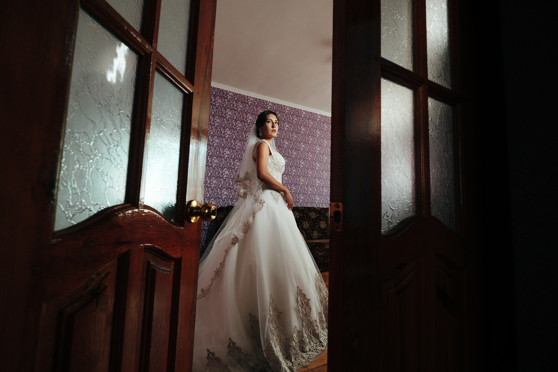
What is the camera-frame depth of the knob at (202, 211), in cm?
63.3
